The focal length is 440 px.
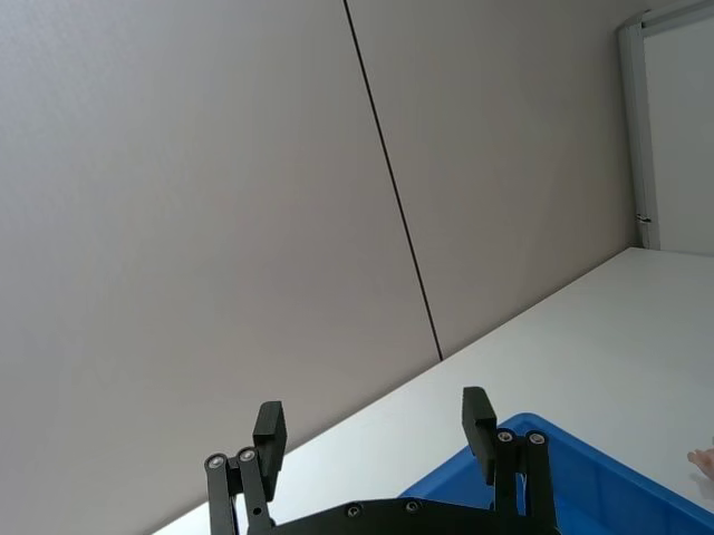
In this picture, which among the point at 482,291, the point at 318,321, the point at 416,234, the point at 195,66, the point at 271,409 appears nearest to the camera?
the point at 271,409

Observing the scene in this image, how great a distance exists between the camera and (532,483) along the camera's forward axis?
139mm

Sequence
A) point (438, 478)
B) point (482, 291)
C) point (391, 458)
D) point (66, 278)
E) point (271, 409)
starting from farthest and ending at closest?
point (482, 291) → point (391, 458) → point (66, 278) → point (438, 478) → point (271, 409)

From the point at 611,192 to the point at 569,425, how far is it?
1.466 feet

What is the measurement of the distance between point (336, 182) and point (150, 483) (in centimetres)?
37.2

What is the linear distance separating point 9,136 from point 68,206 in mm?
69

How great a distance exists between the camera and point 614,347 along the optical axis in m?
0.52

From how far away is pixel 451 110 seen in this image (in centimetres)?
55.3

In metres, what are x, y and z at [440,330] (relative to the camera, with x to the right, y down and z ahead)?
(0.111, 0.095, 0.599)

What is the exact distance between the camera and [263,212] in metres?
0.47

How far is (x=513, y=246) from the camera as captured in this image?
637 millimetres

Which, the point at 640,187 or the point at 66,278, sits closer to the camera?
the point at 66,278

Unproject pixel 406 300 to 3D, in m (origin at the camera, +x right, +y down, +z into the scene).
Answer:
(0.061, 0.051, 0.566)

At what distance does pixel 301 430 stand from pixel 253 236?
0.777 ft

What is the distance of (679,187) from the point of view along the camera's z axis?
65.6cm

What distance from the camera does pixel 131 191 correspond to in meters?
0.41

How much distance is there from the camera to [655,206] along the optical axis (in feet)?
2.29

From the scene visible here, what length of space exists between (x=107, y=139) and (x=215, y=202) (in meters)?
0.11

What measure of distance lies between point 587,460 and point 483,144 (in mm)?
404

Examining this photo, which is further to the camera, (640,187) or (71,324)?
(640,187)

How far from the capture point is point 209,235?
17.50 inches

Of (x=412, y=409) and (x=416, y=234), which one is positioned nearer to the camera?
(x=412, y=409)

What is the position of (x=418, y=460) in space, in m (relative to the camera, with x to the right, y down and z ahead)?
(0.061, 0.202, 0.442)
